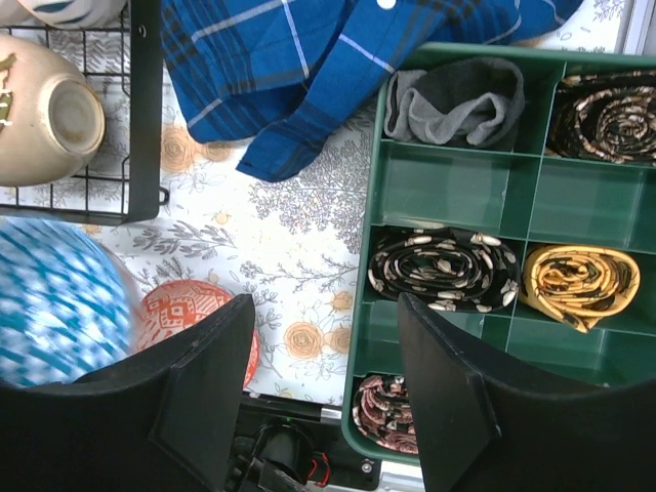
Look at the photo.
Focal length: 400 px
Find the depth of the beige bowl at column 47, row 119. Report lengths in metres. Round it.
about 0.28 metres

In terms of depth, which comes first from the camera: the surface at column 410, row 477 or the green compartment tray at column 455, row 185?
the green compartment tray at column 455, row 185

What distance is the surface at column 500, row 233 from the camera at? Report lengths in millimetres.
about 344 millimetres

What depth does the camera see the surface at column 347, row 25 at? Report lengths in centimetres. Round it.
about 24 centimetres

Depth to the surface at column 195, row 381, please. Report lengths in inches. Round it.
about 3 inches

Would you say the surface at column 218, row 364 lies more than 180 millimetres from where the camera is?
no

